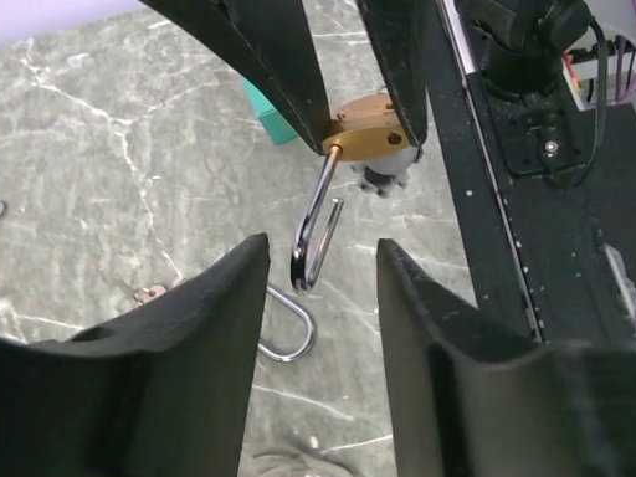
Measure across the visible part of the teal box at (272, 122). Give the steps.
Actual size ~ 5.9 cm
Edge pixels: (245, 91), (287, 140)
Apparent size = sqrt((287 - 245)**2 + (140 - 91)**2) = 65 px
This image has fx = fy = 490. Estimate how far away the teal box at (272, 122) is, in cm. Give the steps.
Depth = focal length * actual size / apparent size = 490 * 5.9 / 65 = 44.5 cm
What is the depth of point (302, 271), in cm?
13.3
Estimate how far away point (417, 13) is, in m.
0.117
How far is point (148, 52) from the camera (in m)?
0.573
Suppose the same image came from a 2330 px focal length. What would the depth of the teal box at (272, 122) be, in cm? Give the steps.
Depth = focal length * actual size / apparent size = 2330 * 5.9 / 65 = 211.5 cm
